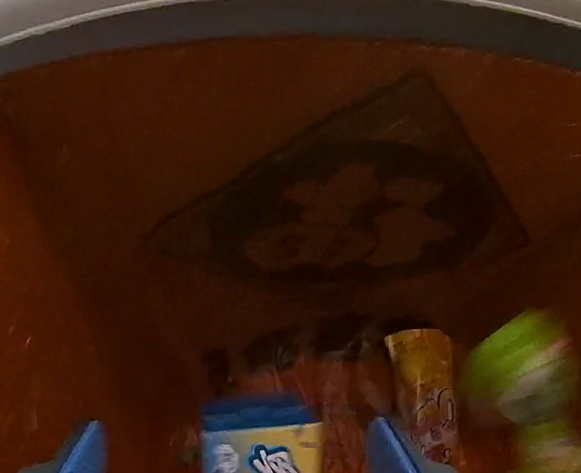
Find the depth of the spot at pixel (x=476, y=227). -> 258 millimetres
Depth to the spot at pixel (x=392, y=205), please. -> 234 millimetres
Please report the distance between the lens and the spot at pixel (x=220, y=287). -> 282 millimetres
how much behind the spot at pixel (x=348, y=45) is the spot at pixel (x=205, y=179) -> 48 millimetres
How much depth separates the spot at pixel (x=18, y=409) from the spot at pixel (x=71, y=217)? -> 64 millimetres
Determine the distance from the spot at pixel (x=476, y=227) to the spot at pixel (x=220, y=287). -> 165 millimetres
